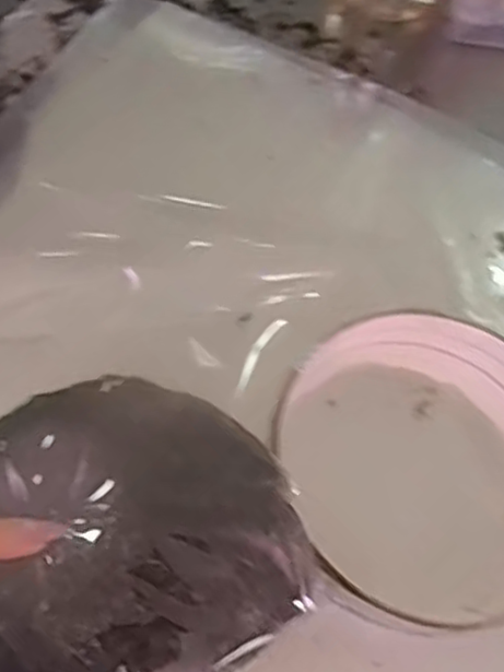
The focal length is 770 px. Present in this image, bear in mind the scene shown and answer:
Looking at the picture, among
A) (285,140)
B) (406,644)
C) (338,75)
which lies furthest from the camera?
(338,75)

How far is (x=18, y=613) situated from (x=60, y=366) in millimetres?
173

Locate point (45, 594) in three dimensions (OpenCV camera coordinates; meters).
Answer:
(-0.101, 0.126, 0.367)

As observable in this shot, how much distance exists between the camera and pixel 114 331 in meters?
0.50

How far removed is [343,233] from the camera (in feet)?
1.79

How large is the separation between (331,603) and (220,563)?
92 mm

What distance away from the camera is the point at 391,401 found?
0.51 m

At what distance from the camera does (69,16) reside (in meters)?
0.62

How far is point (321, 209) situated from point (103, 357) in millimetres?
188

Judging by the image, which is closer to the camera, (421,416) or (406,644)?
(406,644)

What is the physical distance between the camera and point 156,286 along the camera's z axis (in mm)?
513

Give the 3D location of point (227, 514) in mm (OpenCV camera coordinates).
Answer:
(-13, 90, 387)

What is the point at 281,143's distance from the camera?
1.891ft

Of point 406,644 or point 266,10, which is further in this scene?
point 266,10

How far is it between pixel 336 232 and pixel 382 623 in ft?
0.85

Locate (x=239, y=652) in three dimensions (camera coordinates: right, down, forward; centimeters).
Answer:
(-0.6, 15.5, 37.6)

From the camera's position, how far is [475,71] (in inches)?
26.83

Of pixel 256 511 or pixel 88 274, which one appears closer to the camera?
pixel 256 511

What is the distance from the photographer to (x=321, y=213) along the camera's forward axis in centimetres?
55.1

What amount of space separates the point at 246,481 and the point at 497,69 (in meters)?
0.47

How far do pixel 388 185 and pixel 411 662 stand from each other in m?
0.33

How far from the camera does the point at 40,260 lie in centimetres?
51.1

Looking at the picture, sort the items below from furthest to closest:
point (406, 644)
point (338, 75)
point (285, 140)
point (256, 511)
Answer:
point (338, 75), point (285, 140), point (406, 644), point (256, 511)
